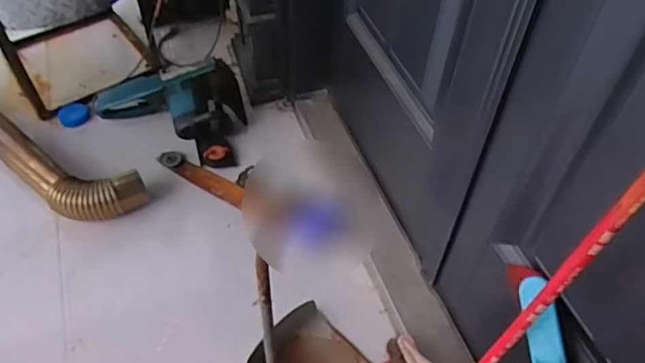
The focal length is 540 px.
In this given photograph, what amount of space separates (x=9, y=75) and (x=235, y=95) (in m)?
0.835

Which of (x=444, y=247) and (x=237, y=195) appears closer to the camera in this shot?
(x=444, y=247)

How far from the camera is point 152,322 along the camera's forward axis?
1289 millimetres

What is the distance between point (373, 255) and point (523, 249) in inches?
20.11

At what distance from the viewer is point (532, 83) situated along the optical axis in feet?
2.671

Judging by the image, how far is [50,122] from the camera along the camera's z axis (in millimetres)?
1748

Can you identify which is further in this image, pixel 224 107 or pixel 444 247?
pixel 224 107

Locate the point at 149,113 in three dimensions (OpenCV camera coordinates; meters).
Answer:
(-0.532, -0.210, 1.671)

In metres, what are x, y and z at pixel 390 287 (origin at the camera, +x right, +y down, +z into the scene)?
(0.171, 0.264, 1.360)

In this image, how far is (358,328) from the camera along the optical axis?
1.350 m

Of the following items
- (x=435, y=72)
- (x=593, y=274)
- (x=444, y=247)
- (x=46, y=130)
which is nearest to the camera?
(x=593, y=274)

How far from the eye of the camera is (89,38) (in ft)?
6.254

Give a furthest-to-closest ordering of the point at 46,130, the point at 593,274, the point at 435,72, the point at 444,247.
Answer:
1. the point at 46,130
2. the point at 444,247
3. the point at 435,72
4. the point at 593,274

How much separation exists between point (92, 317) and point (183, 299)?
21.1cm

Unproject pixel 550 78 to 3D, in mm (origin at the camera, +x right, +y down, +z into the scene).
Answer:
(323, -146, 771)

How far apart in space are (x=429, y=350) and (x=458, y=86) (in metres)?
0.601

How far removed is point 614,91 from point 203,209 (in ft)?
3.671

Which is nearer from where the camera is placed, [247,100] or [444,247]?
[444,247]

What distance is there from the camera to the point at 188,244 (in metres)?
1.441

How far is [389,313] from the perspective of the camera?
133.4 centimetres

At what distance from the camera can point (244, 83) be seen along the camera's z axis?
73.49 inches

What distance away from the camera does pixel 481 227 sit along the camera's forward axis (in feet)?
3.496

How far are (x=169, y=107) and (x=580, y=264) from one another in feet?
4.282
